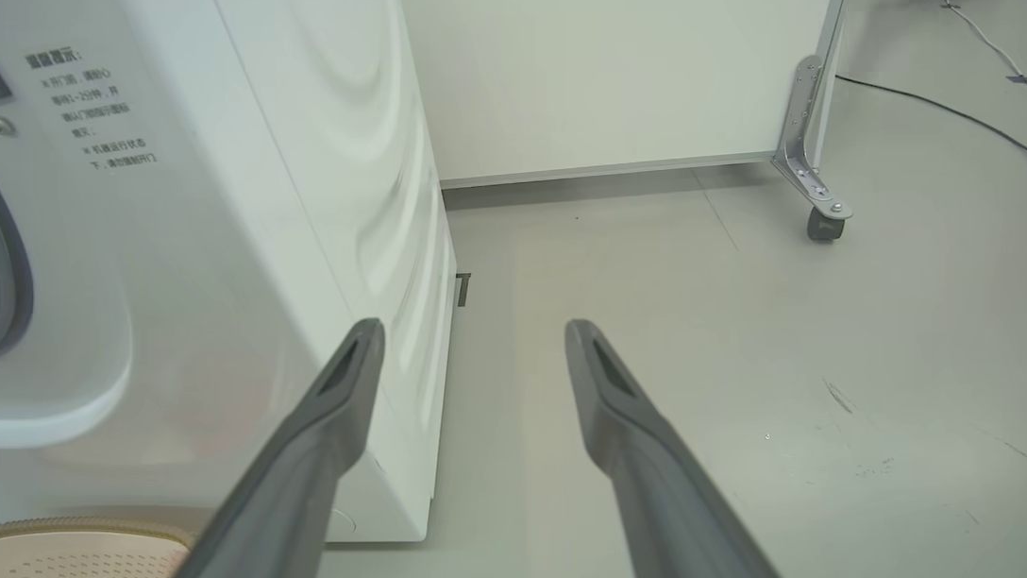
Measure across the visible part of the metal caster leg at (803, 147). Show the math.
Real span ~ 26.0 cm
Opposite edges: (792, 88), (822, 240)
Span in pixels = sqrt((822 - 792)**2 + (240 - 88)**2) = 155 px
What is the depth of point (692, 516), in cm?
6.4
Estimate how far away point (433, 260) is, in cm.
62.7
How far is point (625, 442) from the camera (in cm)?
7.9
